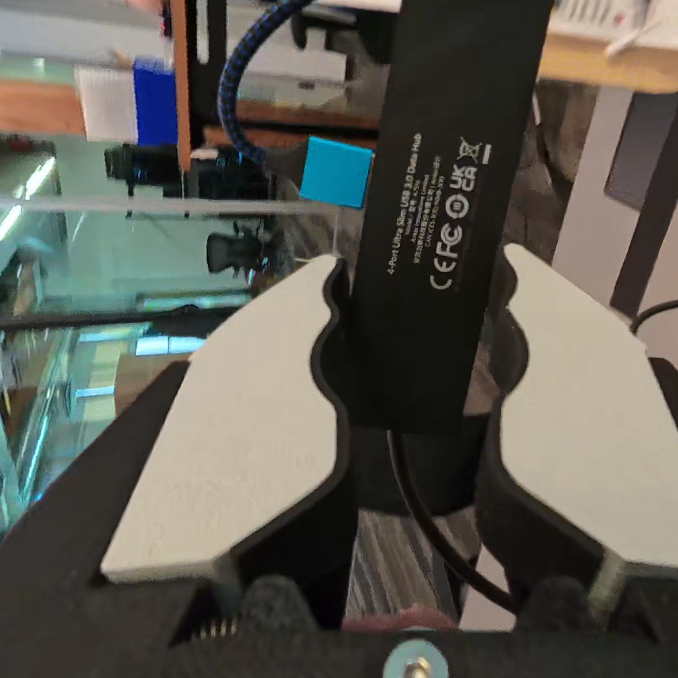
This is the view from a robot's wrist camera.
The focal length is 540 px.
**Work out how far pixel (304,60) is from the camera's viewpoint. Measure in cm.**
375.4cm.

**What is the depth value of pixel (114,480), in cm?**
7.8cm.

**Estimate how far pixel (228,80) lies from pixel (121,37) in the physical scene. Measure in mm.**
4024mm.

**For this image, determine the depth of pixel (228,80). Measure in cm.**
11.7cm.

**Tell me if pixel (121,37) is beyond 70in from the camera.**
Yes.

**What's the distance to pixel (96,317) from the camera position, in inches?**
69.9in.

